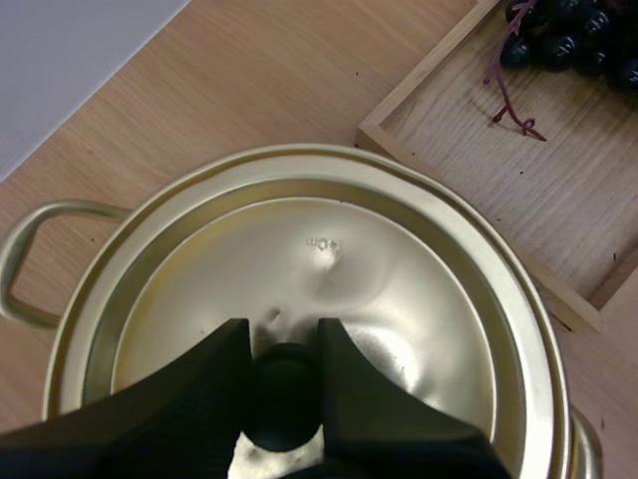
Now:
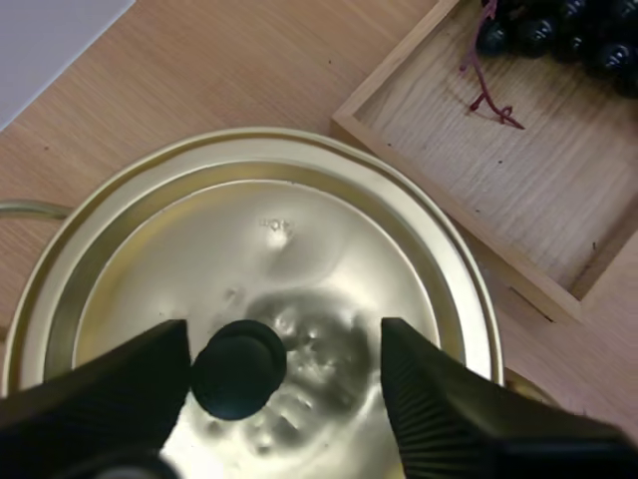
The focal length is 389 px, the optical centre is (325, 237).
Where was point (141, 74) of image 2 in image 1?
[178, 84]
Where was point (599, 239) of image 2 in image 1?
[620, 249]
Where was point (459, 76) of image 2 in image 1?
[482, 88]
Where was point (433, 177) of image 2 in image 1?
[455, 186]
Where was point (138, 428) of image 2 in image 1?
on the gripper
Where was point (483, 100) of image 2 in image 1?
[506, 112]
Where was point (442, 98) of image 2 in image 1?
[465, 109]
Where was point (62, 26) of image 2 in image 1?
[108, 39]
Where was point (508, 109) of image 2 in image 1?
[531, 121]
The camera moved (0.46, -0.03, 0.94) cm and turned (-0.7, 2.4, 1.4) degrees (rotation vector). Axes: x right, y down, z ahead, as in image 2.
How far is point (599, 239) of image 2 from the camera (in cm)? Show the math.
In image 1: (620, 249)
Lens distortion: small
With the camera's turn undone = (620, 249) rotated by (0.7, -2.4, -1.4) degrees = (595, 237)
Parallax in x = 595 - 599 = -4 px, too small to triangulate
Estimated depth ≈ 20.4 cm
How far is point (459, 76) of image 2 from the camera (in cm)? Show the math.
In image 1: (482, 88)
Lens distortion: small
With the camera's turn undone = (482, 88) rotated by (0.7, -2.4, -1.4) degrees = (460, 81)
Parallax in y = 81 - 76 = 5 px, too small to triangulate
Estimated depth ≈ 21.8 cm
